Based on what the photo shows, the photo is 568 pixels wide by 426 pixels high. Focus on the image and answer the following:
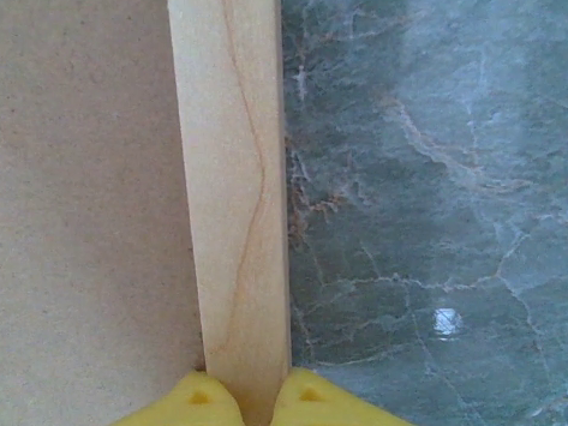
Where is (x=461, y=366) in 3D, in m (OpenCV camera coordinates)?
(0.037, 0.032, 0.100)

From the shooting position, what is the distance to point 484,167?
0.085 metres

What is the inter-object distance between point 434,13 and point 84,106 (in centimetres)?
6.3

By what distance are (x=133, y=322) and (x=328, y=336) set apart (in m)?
0.042

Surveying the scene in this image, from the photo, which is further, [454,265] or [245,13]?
[454,265]

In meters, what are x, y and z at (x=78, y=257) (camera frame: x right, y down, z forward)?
(-0.043, 0.009, 0.097)

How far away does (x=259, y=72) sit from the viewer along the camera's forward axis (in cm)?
7.2

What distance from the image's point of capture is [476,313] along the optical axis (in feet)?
0.313

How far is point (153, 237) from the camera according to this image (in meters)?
0.094

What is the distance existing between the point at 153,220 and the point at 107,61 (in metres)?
0.031

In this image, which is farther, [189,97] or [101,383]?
[101,383]

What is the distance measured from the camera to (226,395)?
79 millimetres

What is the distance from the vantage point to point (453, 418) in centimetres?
10.4

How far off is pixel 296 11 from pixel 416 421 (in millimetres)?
89

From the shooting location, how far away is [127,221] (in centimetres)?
9.3

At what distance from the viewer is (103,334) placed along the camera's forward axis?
4.03 inches

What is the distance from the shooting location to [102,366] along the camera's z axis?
0.105 m

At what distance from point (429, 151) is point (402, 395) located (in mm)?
54

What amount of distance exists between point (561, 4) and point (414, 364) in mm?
71

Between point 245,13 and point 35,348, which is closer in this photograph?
point 245,13

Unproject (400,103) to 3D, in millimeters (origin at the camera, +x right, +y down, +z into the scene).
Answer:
(20, -19, 83)
